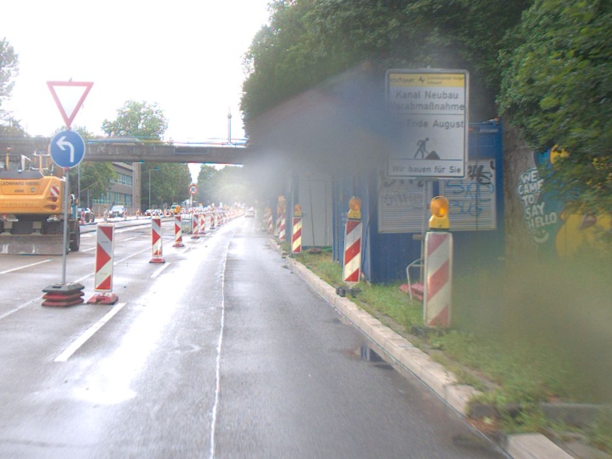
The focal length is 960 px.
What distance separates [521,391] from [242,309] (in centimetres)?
818

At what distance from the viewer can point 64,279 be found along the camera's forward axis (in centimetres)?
2007

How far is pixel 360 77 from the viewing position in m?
25.9

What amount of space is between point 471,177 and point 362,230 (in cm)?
237

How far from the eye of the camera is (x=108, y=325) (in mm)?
12607

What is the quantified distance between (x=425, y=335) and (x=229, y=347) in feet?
7.45

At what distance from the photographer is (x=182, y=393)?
26.5 ft

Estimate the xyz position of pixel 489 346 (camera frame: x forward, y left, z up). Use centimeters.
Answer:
(984, -183, -111)

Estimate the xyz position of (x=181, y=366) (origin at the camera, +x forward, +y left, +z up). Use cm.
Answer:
(950, 123, -130)

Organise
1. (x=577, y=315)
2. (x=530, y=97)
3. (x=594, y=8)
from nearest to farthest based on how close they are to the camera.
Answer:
(x=577, y=315) → (x=594, y=8) → (x=530, y=97)

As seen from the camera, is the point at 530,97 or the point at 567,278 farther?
the point at 530,97

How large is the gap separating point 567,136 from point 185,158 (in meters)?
56.4

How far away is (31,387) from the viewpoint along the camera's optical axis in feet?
27.2

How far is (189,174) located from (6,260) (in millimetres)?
33268

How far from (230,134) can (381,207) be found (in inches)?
2133

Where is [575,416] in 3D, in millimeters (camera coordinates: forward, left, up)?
(7308, -1976, -1311)

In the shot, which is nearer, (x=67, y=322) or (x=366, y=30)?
(x=67, y=322)

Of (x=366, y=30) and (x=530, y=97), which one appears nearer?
(x=530, y=97)

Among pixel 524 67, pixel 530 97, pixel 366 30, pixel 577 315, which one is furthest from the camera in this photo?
pixel 366 30

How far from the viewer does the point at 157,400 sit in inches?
310

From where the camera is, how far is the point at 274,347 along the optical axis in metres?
11.1

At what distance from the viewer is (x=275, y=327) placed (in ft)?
42.4

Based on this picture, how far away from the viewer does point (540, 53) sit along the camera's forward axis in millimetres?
15496
